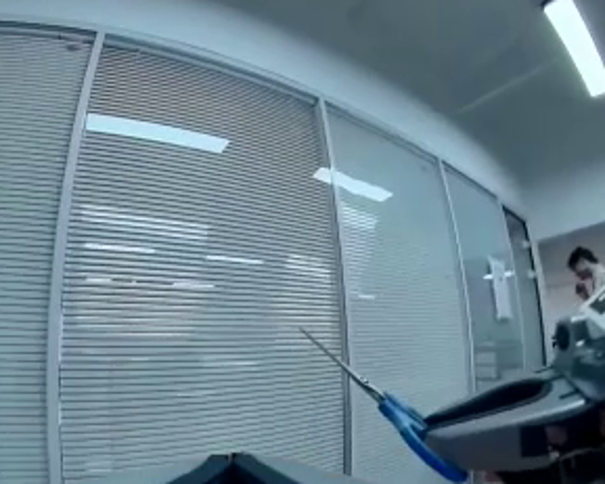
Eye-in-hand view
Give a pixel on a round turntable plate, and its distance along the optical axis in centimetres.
not in view
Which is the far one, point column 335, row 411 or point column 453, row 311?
point column 453, row 311
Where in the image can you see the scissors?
column 400, row 415
